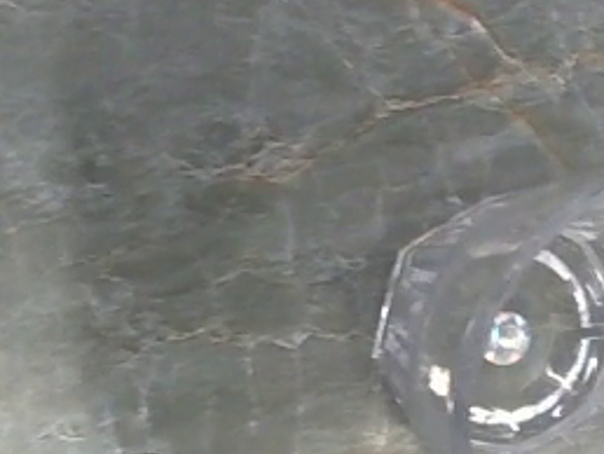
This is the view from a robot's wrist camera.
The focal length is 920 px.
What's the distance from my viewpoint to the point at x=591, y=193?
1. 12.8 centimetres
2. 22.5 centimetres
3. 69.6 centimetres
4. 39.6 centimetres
2. 22.5 centimetres
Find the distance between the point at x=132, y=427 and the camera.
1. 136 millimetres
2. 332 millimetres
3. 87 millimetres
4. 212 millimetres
4. 212 millimetres
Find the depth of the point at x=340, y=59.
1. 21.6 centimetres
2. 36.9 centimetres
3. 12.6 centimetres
1. 21.6 centimetres
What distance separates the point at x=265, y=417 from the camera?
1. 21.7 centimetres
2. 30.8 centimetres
1. 21.7 centimetres
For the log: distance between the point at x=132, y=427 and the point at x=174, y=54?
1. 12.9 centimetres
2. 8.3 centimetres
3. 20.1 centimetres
2. 8.3 centimetres
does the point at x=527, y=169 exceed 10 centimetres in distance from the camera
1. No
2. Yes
2. Yes
